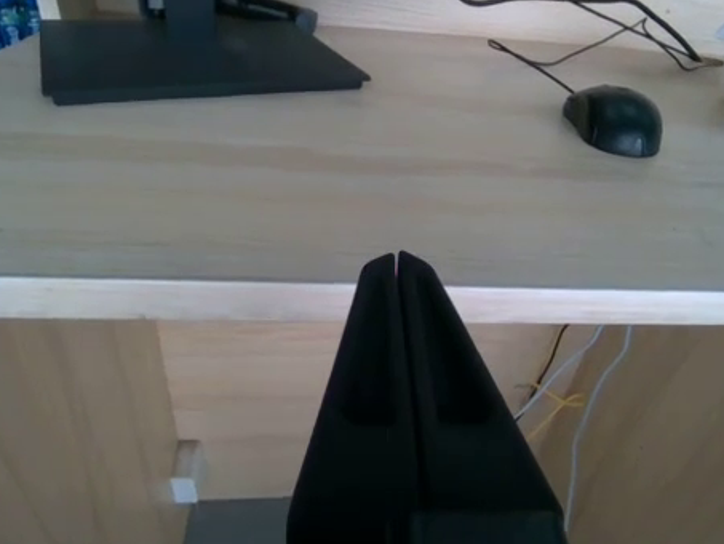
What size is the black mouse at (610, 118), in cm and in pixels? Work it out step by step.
Actual size ≈ 6.9 cm
Opposite edges: (563, 109), (662, 129)
Size in pixels = √((662 − 563)² + (129 − 109)²) = 101 px
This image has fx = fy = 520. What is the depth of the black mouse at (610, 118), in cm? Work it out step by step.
Distance from the camera = focal length × actual size / size in pixels = 520 × 6.9 / 101 = 35.5 cm
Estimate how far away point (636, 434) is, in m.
0.809
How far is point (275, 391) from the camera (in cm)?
88.6
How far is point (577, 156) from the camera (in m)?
0.344
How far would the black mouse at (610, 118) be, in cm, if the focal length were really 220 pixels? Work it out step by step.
Distance from the camera = focal length × actual size / size in pixels = 220 × 6.9 / 101 = 15.0 cm
